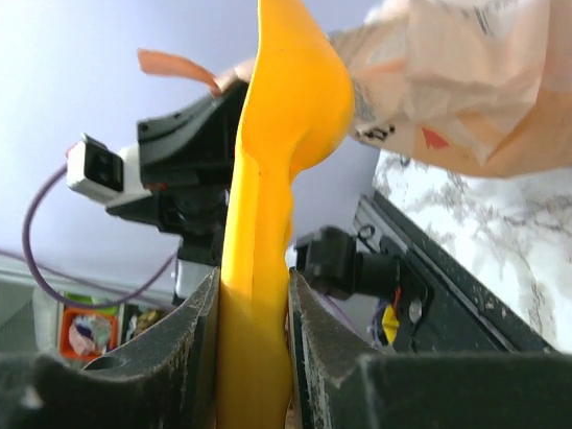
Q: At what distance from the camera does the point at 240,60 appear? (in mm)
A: 759 mm or so.
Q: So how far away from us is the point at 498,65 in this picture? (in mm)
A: The camera is 221 mm from the point at 498,65.
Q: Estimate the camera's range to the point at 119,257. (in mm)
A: It's roughly 815 mm from the lens.
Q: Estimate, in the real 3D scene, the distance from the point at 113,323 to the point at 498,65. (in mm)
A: Looks like 2669 mm.
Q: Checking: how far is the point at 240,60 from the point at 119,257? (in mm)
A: I'd say 452 mm.
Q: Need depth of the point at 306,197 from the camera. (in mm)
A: 855 mm.
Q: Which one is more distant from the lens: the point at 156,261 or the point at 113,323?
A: Farther: the point at 113,323
